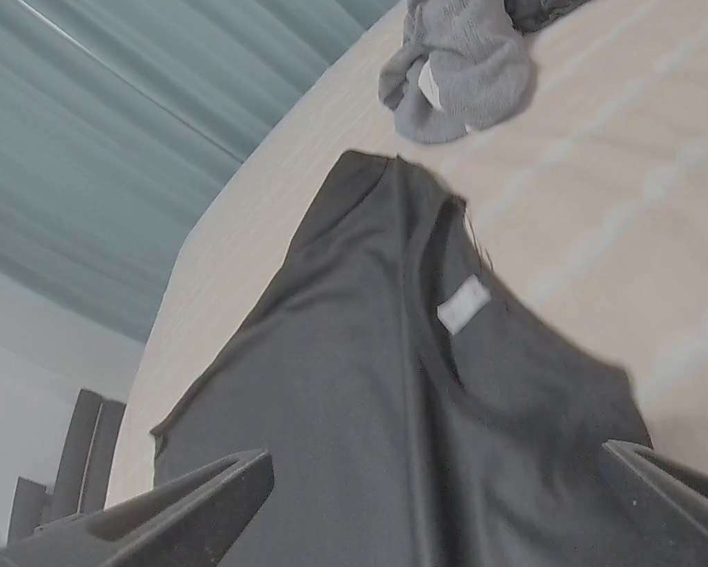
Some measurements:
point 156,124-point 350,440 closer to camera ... point 350,440
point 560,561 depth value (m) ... 0.105
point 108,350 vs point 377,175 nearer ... point 377,175
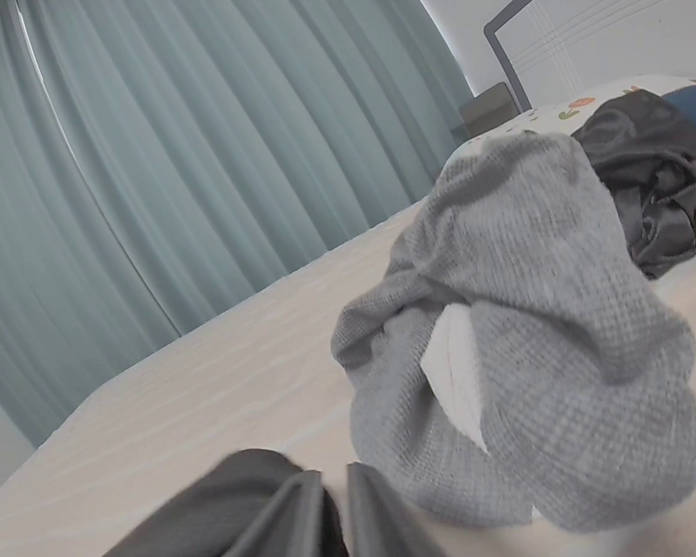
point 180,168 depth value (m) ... 1.188
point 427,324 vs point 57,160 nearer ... point 427,324
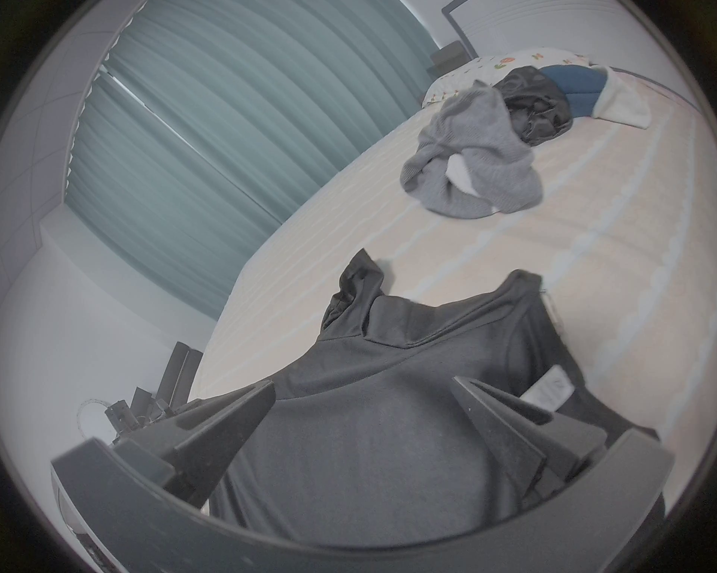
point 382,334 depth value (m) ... 0.188
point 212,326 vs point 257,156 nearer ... point 257,156
